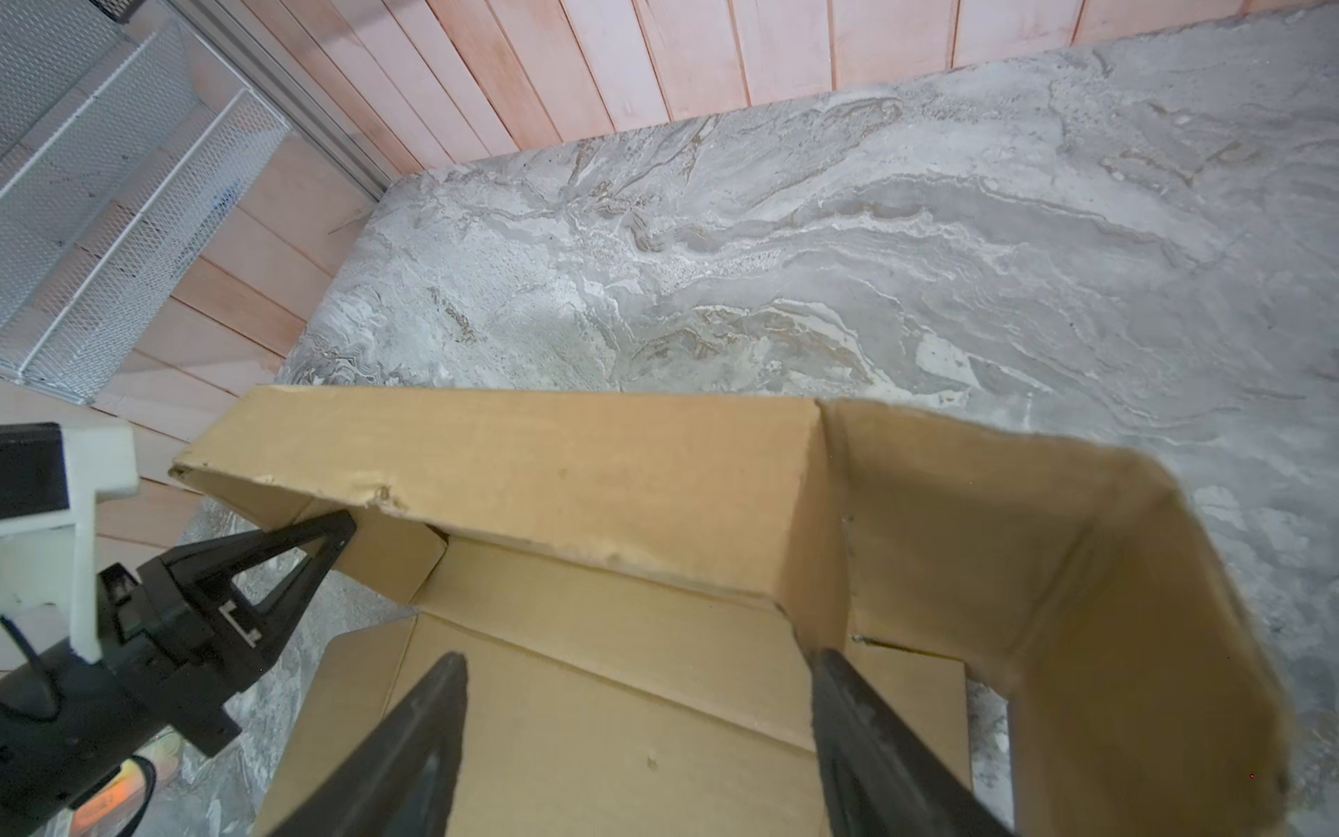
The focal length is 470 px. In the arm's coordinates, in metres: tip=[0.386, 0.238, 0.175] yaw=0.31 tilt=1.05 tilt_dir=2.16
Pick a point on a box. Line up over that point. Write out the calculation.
Box: at (634, 547)
Where the gripper would land: (779, 687)
Error right in the image ≈ 0.003 m
Error up in the image ≈ 0.023 m
Image right, in the arm's axes = (cos(yaw), sin(yaw)) = (cos(0.31), sin(0.31)) = (0.952, 0.305)
Image up, in the arm's axes = (-sin(yaw), cos(yaw)) = (-0.305, 0.952)
Move = error right × image right + error up × image up = 0.003 × (0.952, 0.305) + 0.023 × (-0.305, 0.952) = (-0.004, 0.023) m
Target = tip + move = (0.386, 0.238) + (-0.004, 0.023) = (0.382, 0.261) m
Length of the move = √((-0.004)² + 0.023²) = 0.023 m
Lined up before moving (within 0.02 m)? 0.023 ≥ 0.02, so no
